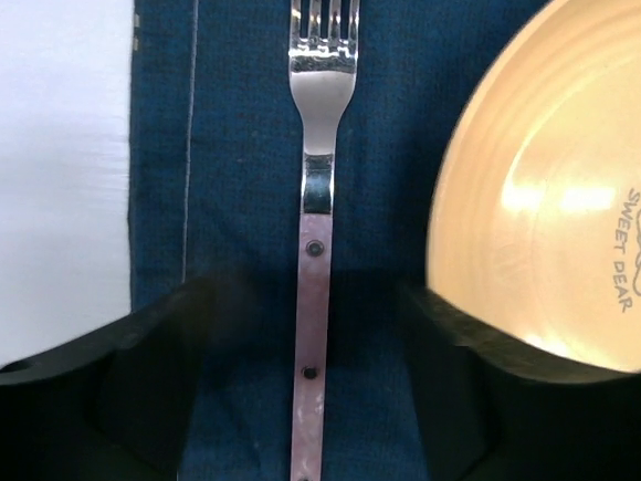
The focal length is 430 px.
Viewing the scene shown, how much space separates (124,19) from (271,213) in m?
0.086

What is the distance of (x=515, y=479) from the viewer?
6.7 cm

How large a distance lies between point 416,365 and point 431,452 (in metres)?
0.024

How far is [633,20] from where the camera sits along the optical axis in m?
0.143

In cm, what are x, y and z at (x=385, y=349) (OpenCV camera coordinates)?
(2.4, 4.1, 16.2)

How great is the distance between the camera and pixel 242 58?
0.152m

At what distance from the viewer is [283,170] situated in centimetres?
15.6

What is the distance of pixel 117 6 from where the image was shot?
151 millimetres

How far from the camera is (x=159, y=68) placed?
152mm

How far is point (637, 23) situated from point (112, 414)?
191mm

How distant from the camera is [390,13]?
0.492 ft

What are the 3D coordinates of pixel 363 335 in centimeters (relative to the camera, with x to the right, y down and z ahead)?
(1.6, 3.5, 16.2)

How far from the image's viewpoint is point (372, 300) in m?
0.160

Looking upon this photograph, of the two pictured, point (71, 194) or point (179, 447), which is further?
point (71, 194)

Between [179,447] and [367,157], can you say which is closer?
[179,447]

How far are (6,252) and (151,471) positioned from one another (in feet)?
0.358

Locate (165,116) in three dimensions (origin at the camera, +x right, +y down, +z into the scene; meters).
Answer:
(-0.056, -0.044, 0.154)

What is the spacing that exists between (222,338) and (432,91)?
0.388ft

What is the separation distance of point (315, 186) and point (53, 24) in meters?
0.109

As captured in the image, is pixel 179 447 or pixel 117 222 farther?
pixel 117 222

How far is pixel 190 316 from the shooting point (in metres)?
0.129
